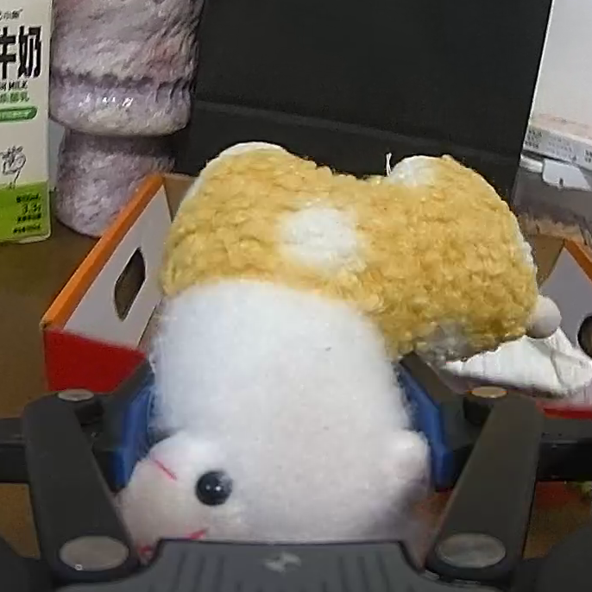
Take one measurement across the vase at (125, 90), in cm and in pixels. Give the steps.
Physical span ~ 11.2 cm
Opposite edges: (50, 84), (190, 96)
Span in pixels = sqrt((190 - 50)**2 + (96 - 84)**2) = 141 px
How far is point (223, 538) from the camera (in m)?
0.094
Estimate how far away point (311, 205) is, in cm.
14.2
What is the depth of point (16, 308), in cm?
40.4
